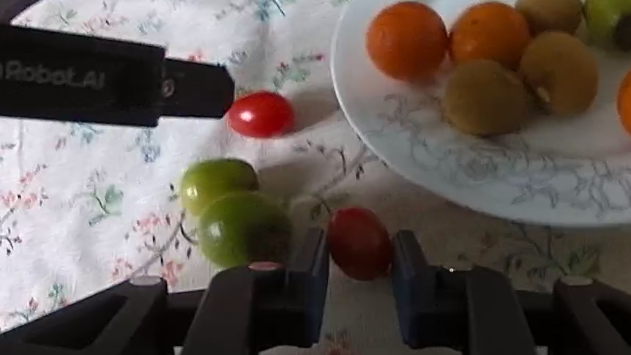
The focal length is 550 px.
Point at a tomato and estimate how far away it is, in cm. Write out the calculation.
Position in the image: (357, 238)
Endpoints: (353, 207), (367, 279)
Apparent size = √((367 − 353)² + (279 − 207)²) = 73 px
Actual size ≈ 2.0 cm
Depth = focal length × actual size ÷ apparent size = 550 × 2.0 ÷ 73 = 15.1 cm
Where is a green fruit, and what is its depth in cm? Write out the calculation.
Position in the image: (244, 225)
Endpoints: (199, 232), (290, 224)
Apparent size = √((290 − 199)² + (232 − 224)²) = 91 px
Actual size ≈ 3.2 cm
Depth = focal length × actual size ÷ apparent size = 550 × 3.2 ÷ 91 = 19.3 cm
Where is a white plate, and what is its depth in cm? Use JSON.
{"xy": [577, 172], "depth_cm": 16.9}
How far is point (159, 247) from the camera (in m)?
0.209
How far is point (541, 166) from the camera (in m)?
0.175
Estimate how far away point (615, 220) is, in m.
0.148
